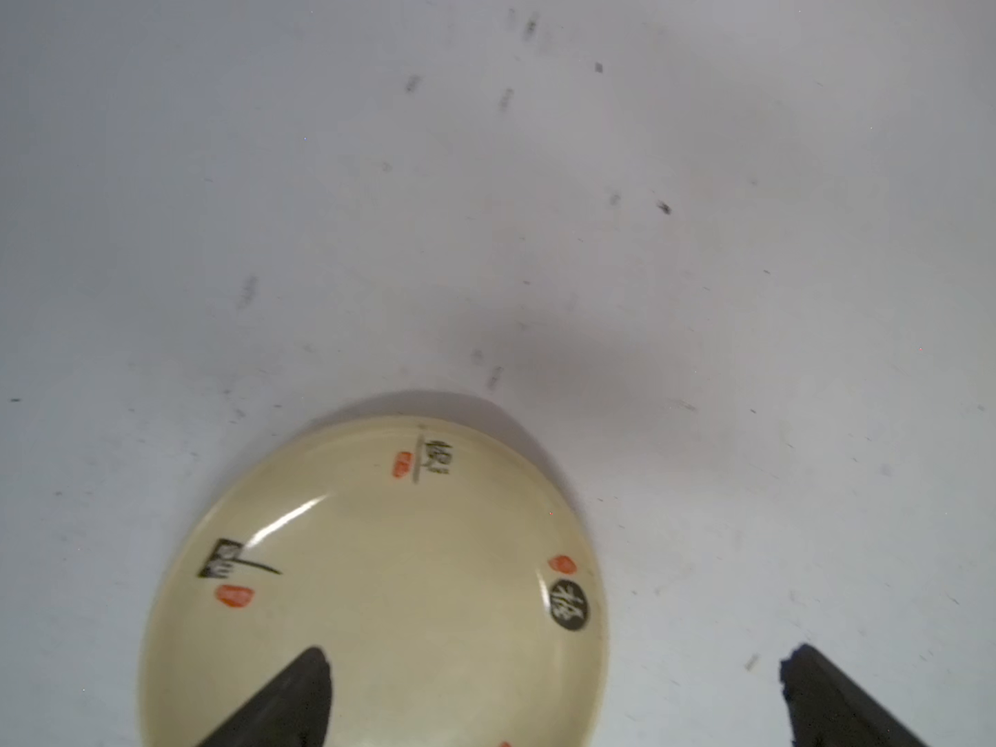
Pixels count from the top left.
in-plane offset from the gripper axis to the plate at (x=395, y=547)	left: 61 millimeters; down: 38 millimeters
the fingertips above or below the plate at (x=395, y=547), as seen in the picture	below
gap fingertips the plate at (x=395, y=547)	103 millimeters
